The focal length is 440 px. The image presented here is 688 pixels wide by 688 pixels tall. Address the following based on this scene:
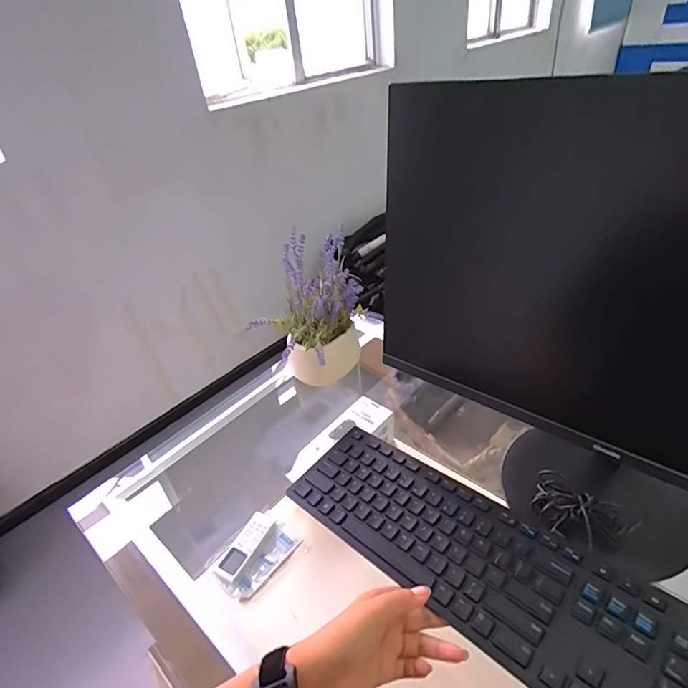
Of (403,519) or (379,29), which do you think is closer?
(403,519)

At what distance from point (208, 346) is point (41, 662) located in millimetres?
1325

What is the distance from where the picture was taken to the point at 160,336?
217.4cm

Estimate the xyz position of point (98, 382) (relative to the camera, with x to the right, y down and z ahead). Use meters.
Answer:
(-1.086, 0.170, 1.949)

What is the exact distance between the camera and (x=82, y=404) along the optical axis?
6.303 ft

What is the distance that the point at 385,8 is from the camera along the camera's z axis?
2274mm

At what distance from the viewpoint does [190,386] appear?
2213 millimetres

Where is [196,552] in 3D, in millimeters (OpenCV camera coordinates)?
(-263, 370, 784)

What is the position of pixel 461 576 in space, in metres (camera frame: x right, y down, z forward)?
(0.107, 0.212, 0.401)

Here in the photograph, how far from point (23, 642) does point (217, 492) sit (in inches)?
46.44

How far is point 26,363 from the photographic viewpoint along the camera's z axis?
1.670 m

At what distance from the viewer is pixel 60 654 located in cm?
137.0

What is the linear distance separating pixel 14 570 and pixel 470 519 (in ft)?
5.793

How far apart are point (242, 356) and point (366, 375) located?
1.496m

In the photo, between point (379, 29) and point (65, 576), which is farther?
point (379, 29)

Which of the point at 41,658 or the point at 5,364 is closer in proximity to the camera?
the point at 41,658

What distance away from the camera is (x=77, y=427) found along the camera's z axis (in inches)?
74.46

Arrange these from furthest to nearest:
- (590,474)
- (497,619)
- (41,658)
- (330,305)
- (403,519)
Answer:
(41,658) → (330,305) → (590,474) → (403,519) → (497,619)

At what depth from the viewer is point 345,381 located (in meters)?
0.964

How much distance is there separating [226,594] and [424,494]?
0.501 metres

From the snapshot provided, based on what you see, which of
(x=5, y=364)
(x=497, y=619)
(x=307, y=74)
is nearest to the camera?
(x=497, y=619)

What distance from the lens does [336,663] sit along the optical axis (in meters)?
0.324

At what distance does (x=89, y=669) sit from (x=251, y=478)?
3.416ft
